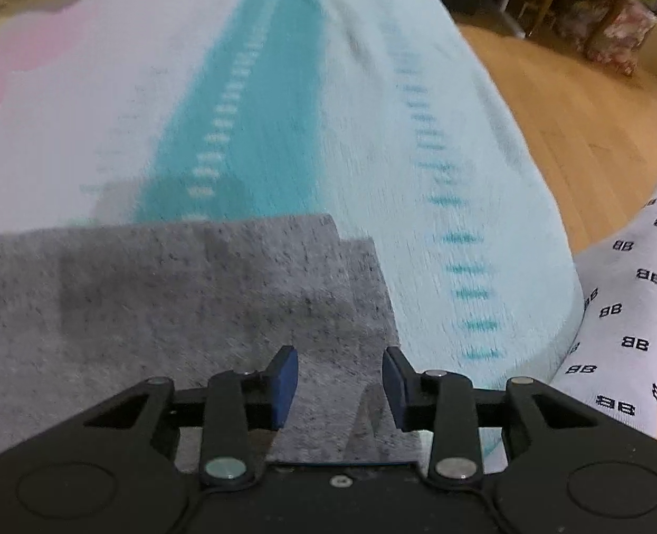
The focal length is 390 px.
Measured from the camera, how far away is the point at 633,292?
0.560 ft

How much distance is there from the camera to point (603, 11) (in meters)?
1.131

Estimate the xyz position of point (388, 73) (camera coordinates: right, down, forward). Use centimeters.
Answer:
(5.1, -17.0, 31.0)

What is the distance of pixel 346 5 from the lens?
0.387 meters

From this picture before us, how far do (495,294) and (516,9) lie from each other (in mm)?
1790

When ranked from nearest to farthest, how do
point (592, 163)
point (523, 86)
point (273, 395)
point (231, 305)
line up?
point (273, 395) → point (231, 305) → point (592, 163) → point (523, 86)

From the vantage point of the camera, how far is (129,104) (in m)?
0.262

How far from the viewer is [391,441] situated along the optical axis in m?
0.146

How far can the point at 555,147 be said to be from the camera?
0.910 meters

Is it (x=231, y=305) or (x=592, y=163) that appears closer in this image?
(x=231, y=305)

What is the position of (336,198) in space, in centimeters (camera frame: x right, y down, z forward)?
(0.5, -4.1, 23.0)

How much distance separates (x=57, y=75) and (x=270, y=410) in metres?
0.395

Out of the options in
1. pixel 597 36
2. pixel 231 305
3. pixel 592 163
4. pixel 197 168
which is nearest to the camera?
pixel 231 305

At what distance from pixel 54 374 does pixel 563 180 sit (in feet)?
3.416

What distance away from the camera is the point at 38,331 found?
0.155 m

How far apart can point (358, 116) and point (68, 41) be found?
0.361m

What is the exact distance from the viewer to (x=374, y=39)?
1.127 feet

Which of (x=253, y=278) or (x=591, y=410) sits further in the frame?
(x=253, y=278)

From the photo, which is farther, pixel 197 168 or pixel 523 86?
pixel 523 86

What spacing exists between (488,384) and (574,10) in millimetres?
1938

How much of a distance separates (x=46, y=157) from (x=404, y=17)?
1.317ft

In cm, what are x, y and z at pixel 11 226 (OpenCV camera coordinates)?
(-21.5, -2.8, 19.9)

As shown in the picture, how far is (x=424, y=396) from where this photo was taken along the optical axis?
9.1 cm
